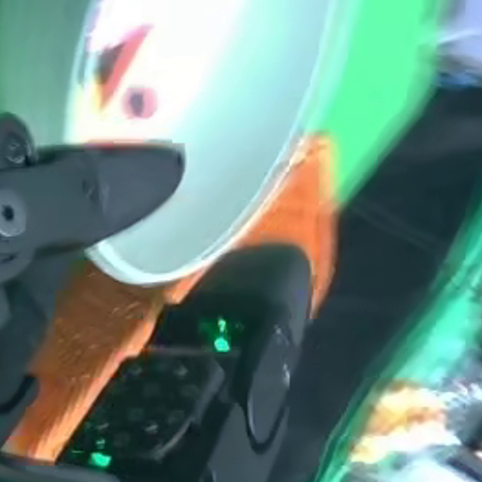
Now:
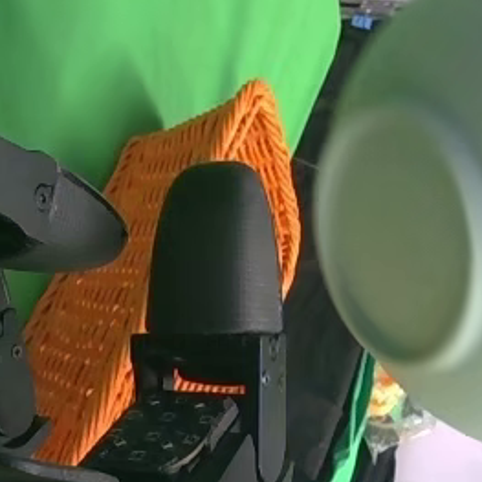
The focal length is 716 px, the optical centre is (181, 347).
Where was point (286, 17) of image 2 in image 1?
[377, 68]
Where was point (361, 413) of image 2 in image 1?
[347, 456]
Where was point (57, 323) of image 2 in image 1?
[76, 306]
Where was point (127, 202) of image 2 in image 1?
hidden
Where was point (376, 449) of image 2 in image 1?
out of view
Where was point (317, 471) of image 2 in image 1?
out of view
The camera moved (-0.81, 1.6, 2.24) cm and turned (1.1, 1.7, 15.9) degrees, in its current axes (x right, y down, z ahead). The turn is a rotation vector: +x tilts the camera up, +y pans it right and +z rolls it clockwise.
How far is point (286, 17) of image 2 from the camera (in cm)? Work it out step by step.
In image 1: (377, 68)
Lens distortion: small
With the camera's turn undone = (377, 68) rotated by (-1.1, -1.7, -15.9) degrees = (273, 46)
Shift in y = 46 - 17 = 29 px
Pixels from centre = 46 - 347 = -301 px
Depth = (focal length * move down - pixels from centre * move ahead) / shift = (716 * 1.6 - (-301) * 2.24) / 29 = (1145.6 - (-674.24)) / 29 = 1819.84 / 29 = 62.8 cm
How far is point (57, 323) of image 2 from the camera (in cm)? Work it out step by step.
In image 1: (76, 306)
Lens distortion: small
With the camera's turn undone = (76, 306) rotated by (-1.1, -1.7, -15.9) degrees = (49, 353)
Shift in y = 353 - 323 = 30 px
Pixels from centre = 353 - 347 = 6 px
Depth = (focal length * move down - pixels from centre * move ahead) / shift = (716 * 1.6 - 6 * 2.24) / 30 = (1145.6 - 13.44) / 30 = 1132.16 / 30 = 37.7 cm
